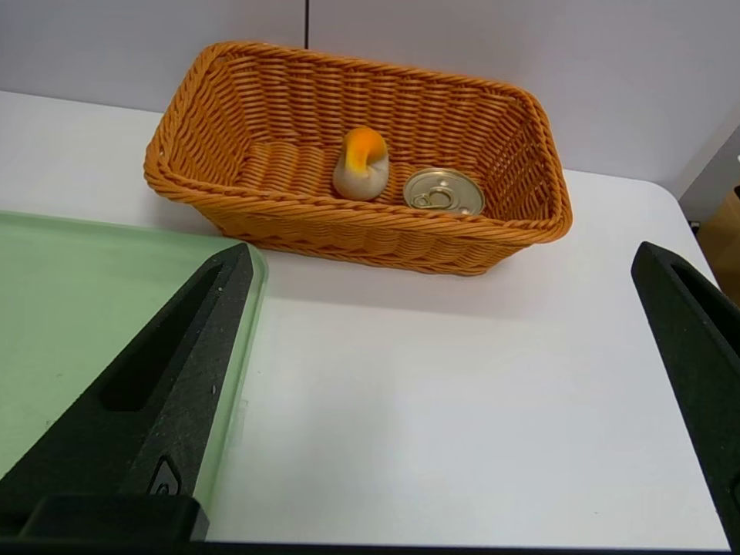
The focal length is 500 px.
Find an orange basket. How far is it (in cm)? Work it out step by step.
Position in the image: (361, 223)
Edges: (156, 128), (568, 195)
Span in the image = sqrt((568 - 156)**2 + (195 - 128)**2) = 417 px
Real span ~ 29.8 cm
Depth = focal length * real span / span in the image = 500 * 29.8 / 417 = 35.7 cm
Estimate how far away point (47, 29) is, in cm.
43.2
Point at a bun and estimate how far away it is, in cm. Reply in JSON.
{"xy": [360, 163], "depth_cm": 41.2}
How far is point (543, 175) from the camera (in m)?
0.397
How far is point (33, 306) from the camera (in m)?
0.341
